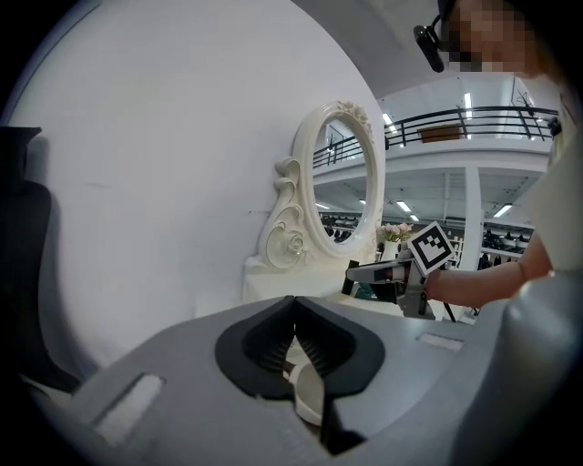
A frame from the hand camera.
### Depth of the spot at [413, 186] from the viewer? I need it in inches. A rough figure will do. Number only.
104

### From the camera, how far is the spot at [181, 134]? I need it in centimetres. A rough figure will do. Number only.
23

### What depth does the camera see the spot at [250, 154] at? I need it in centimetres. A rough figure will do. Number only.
34

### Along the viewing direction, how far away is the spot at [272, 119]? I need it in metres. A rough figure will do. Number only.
0.35

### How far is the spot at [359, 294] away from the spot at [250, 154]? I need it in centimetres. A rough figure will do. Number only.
60

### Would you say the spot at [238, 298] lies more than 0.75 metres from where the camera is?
No

